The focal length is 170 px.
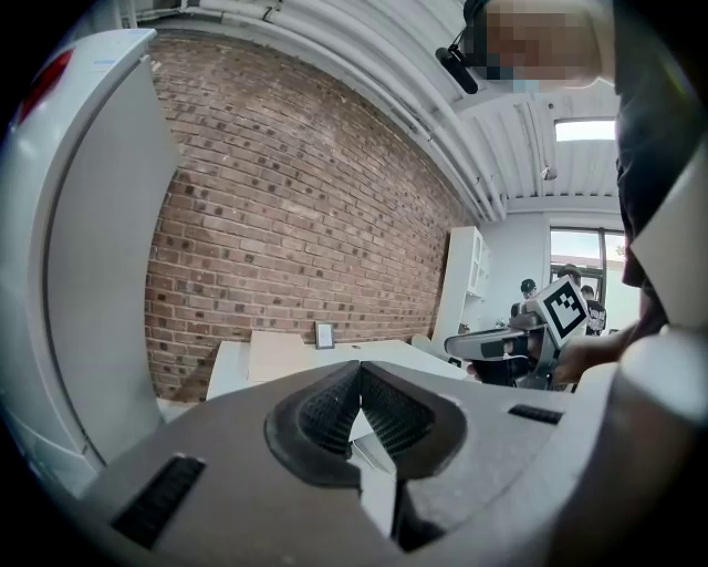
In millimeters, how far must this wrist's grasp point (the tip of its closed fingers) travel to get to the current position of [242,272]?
760

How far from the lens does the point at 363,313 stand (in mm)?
1094

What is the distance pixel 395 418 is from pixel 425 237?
1558 mm

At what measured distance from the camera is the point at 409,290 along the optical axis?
1.37 m

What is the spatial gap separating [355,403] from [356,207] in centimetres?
102.3

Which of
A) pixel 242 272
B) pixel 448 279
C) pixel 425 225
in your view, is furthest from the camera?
pixel 448 279

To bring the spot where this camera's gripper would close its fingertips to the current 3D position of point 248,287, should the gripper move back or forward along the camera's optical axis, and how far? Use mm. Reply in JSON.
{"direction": "forward", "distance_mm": 572}

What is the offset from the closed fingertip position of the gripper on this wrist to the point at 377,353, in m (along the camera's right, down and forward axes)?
(0.120, 0.376, 0.838)

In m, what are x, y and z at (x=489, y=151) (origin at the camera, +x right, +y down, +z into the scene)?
(1.540, -1.520, 1.319)

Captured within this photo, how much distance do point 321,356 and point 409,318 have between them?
0.91 m

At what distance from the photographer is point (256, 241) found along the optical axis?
0.68m

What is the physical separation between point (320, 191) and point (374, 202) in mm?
384

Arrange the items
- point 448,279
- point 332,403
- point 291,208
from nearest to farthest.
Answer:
1. point 332,403
2. point 291,208
3. point 448,279

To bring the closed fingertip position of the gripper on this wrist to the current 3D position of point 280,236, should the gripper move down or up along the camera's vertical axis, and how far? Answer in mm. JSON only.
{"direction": "up", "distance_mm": 272}

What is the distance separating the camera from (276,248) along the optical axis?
735 mm

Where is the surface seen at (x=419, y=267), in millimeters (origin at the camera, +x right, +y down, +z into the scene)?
(558, -130, 1415)

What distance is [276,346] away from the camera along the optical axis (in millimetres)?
633

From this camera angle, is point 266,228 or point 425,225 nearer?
point 266,228

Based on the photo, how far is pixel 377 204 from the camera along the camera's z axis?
3.470 feet

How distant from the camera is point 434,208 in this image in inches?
58.23

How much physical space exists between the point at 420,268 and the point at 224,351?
1480 millimetres

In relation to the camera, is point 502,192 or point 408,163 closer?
point 408,163

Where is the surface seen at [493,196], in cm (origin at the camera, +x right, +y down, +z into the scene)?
(172.2, -107.4, 160.4)

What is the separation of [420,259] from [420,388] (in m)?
1.47

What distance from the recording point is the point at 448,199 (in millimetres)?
1657

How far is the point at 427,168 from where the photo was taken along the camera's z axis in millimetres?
1372

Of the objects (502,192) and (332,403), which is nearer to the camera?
(332,403)
